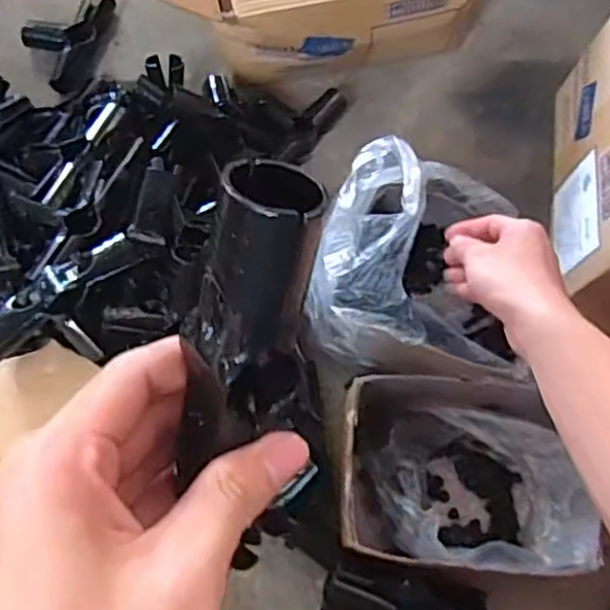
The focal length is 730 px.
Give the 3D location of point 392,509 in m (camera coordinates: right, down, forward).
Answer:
(0.076, 0.174, 0.667)

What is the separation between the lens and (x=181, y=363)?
248 mm

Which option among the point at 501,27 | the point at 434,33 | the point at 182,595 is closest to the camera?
the point at 182,595

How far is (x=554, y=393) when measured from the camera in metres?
0.48

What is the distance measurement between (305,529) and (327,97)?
1.482 ft

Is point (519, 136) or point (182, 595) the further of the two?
point (519, 136)

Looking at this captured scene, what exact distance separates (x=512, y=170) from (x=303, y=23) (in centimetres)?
29.8

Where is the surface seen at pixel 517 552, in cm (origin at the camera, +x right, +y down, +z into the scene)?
(17.7, 20.2, 64.5)

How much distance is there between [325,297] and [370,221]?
0.08 m

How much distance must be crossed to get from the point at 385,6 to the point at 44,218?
1.375ft

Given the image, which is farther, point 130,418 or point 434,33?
point 434,33

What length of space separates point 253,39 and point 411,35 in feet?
0.58

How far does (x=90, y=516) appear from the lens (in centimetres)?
21.1

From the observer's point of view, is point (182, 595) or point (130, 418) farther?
point (130, 418)

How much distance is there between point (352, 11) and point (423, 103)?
0.505ft

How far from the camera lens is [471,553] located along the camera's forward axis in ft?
2.09

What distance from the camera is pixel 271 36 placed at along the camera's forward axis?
2.448 ft

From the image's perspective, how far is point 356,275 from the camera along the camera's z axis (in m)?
0.65

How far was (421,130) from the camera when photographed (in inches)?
33.74

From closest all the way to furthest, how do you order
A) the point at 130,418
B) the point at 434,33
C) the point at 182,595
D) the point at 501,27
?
1. the point at 182,595
2. the point at 130,418
3. the point at 434,33
4. the point at 501,27

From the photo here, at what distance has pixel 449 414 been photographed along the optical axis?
69.3 cm

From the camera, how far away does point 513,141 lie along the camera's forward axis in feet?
2.79

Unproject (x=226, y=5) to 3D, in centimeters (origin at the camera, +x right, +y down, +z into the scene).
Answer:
(-8.4, -32.0, 74.5)
